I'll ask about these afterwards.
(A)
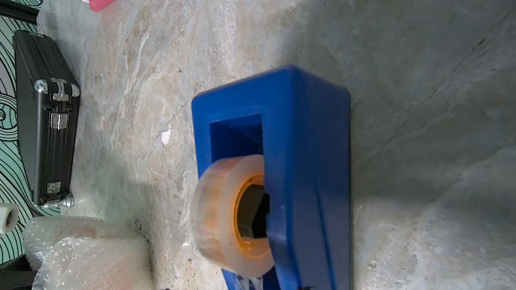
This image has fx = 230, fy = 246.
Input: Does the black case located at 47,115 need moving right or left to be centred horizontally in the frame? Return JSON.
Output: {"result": "right"}
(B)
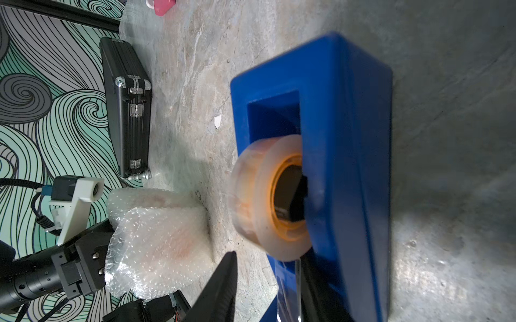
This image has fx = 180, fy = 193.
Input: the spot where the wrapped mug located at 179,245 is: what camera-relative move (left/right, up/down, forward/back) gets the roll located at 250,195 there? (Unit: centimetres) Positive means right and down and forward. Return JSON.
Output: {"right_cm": -10.5, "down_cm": 9.4, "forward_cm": 17.1}
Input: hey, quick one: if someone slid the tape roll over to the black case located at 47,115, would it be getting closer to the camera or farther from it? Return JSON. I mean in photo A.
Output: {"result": "farther"}
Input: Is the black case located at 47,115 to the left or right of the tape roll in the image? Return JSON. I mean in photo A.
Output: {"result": "left"}
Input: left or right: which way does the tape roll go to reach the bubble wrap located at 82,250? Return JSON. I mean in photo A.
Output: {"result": "left"}
